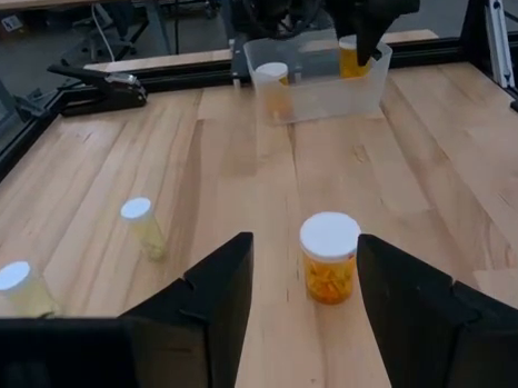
Is the round white cap located at (13, 272) leftwards compared to the claw?
A: No
B: Yes
B
What is the depth value of the round white cap located at (13, 272)?
A: 43 cm
B: 27 cm
B
